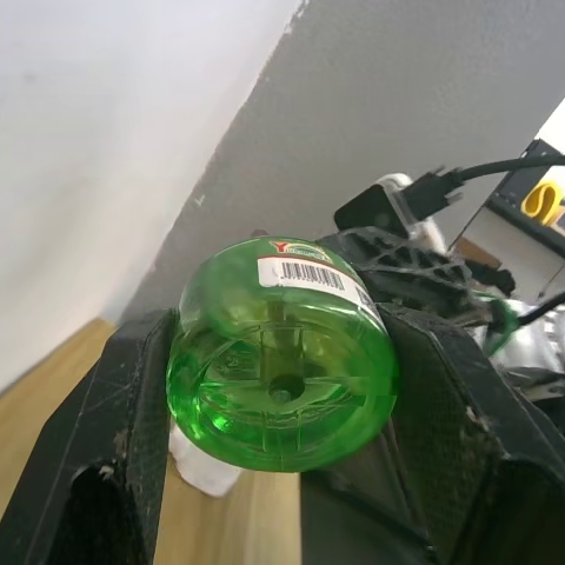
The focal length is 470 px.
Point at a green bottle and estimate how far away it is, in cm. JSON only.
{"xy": [283, 367], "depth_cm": 8.6}
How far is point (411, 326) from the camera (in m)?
0.081
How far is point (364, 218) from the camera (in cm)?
25.4
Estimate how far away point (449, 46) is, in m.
0.614
